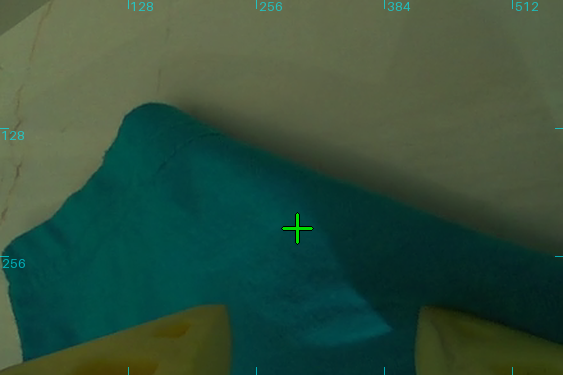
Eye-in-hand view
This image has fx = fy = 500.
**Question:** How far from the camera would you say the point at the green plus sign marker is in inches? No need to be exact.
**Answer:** 4

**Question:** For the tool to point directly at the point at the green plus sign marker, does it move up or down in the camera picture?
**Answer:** up

